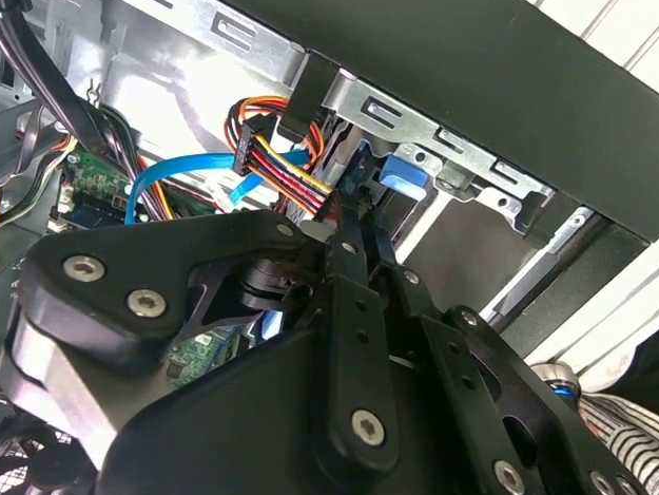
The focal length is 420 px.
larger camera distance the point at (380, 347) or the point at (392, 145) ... The point at (392, 145).
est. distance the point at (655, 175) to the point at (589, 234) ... 2.6 centimetres.
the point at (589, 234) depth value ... 14.4 centimetres.
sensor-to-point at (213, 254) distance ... 8.9 centimetres.
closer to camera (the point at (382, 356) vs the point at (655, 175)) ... The point at (382, 356).
